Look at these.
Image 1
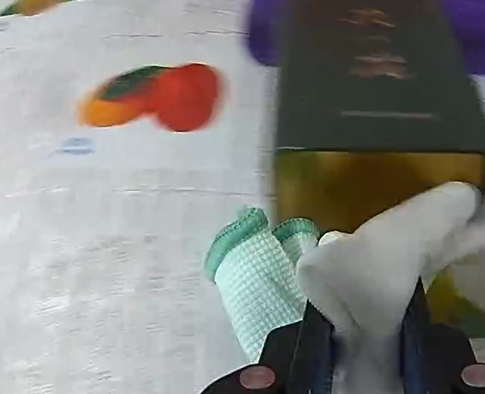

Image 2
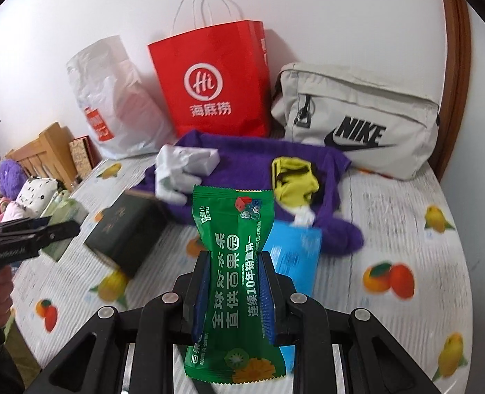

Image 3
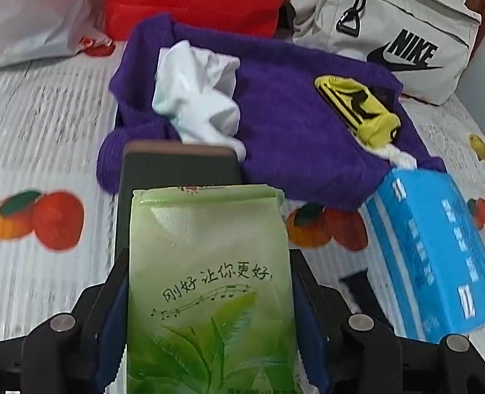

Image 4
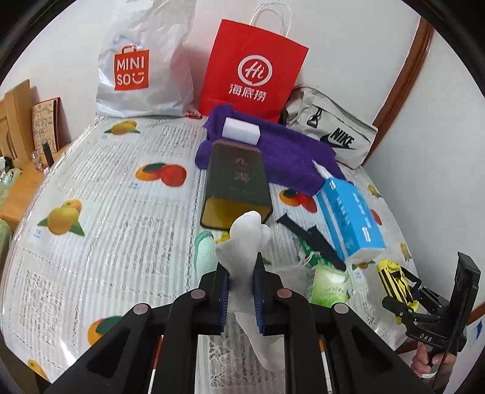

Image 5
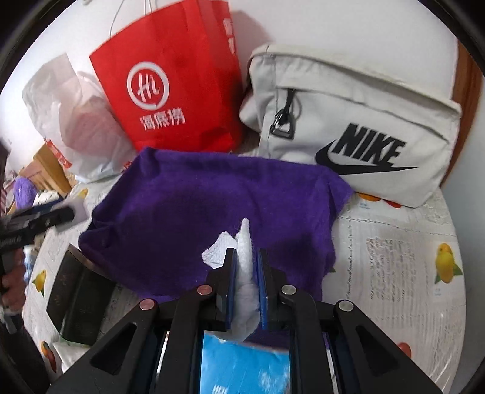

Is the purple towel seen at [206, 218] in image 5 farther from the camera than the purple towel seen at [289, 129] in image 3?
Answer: No.
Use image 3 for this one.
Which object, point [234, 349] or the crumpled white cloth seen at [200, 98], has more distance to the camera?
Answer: The crumpled white cloth seen at [200, 98].
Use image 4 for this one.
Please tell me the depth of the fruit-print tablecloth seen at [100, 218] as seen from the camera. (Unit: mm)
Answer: 195 millimetres.
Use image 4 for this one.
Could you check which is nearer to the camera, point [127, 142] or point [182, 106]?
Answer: Point [127, 142].
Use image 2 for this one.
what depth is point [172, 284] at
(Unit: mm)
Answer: 257 millimetres.
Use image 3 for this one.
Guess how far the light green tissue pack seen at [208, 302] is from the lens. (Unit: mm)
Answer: 98 millimetres.
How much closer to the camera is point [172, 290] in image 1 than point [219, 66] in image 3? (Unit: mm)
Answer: 116 millimetres.
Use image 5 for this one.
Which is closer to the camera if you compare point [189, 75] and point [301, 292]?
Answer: Point [301, 292].
